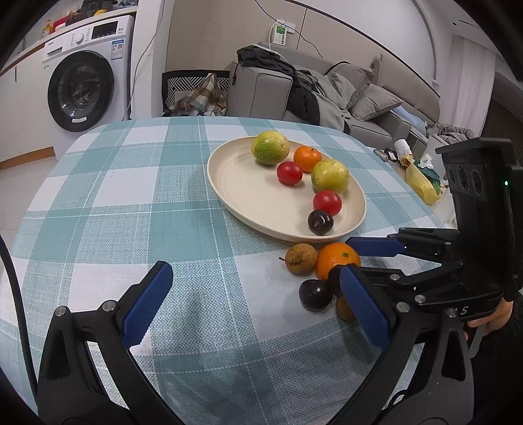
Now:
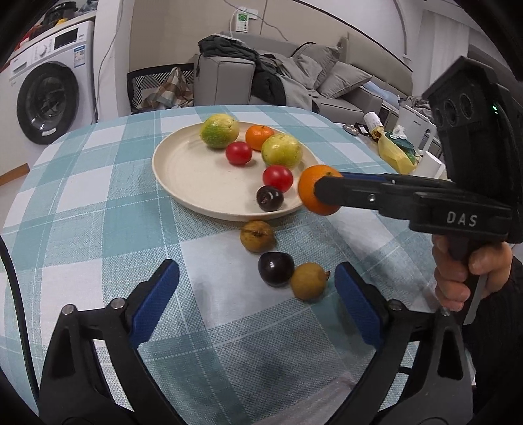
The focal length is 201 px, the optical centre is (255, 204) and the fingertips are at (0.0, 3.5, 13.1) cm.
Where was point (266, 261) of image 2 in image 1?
[310, 287]
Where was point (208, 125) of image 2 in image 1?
[262, 140]
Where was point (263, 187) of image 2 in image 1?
[315, 211]
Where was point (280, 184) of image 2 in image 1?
[330, 209]
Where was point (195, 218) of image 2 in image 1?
[248, 233]
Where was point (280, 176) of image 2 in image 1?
[330, 201]
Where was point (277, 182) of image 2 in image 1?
[327, 207]
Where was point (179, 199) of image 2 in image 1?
[235, 211]
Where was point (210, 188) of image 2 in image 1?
[263, 205]
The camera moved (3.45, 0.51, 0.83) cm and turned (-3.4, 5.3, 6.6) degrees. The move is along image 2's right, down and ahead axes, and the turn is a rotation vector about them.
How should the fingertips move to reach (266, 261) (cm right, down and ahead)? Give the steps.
Match in image 1: (310, 287)
Lens distortion: too large to triangulate
Depth ~ 13.6 cm
Right of the camera = (x - centre x) * depth / focal length = (266 - 255) * 13.6 / 201 = 0.7 cm
Down from the camera = (y - centre y) * depth / focal length = (261 - 204) * 13.6 / 201 = 3.9 cm
Offset = (right, down, depth) - fingertips = (0.7, 3.9, 13.6) - (0.0, 3.5, 13.1) = (0.7, 0.4, 0.5) cm
Would closing now pinch that exact spot? yes
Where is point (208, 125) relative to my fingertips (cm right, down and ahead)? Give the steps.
Match in image 1: (262, 140)
Lens distortion: too large to triangulate
Depth ~ 23.6 cm
Right of the camera ~ -6.0 cm
Down from the camera ~ -10.1 cm
Offset = (right, down, depth) - fingertips = (-6.0, -10.1, 23.6) - (0.0, 3.5, 13.1) = (-6.0, -13.6, 10.5) cm
Would closing now pinch that exact spot? no
